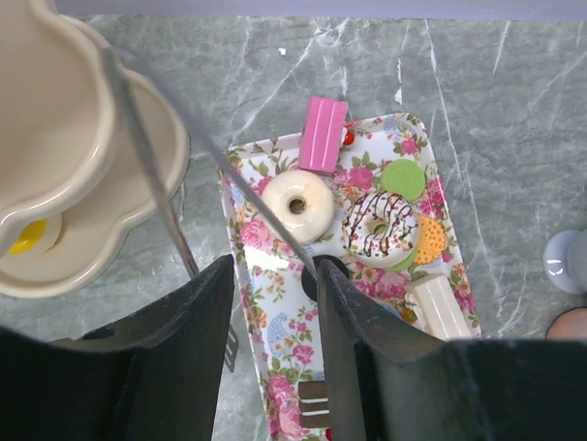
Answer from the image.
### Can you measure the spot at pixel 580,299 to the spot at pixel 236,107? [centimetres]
approximately 40.0 cm

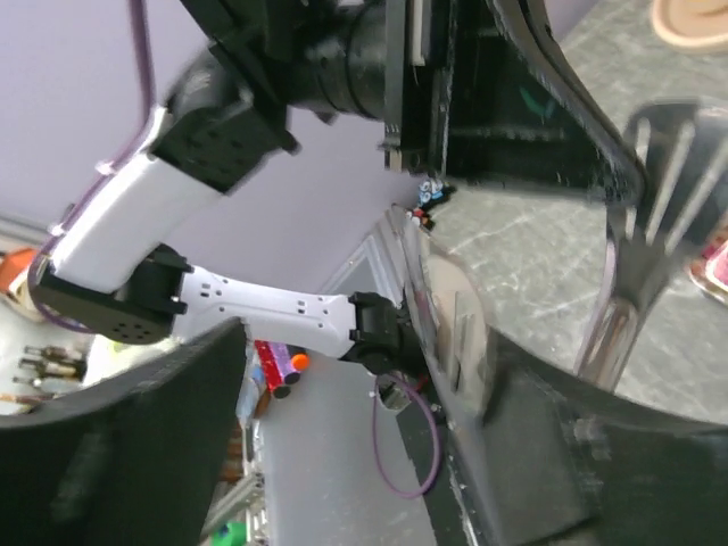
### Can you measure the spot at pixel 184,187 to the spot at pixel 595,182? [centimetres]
approximately 24.9 cm

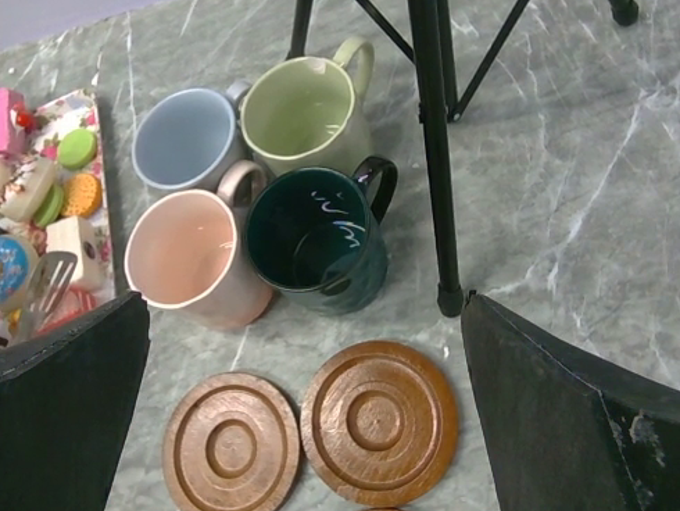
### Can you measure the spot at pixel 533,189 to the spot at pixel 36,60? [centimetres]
approximately 58.0 cm

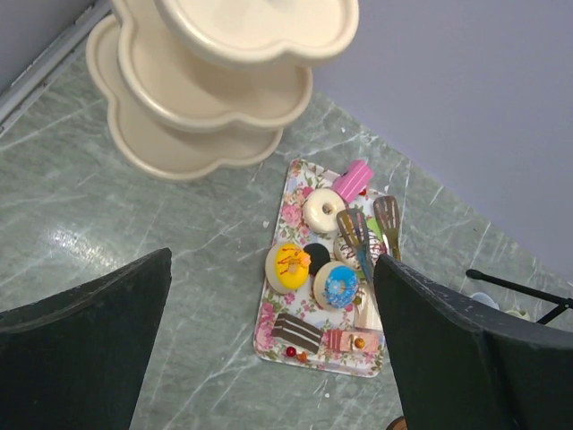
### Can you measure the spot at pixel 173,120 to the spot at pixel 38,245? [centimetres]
approximately 21.0 cm

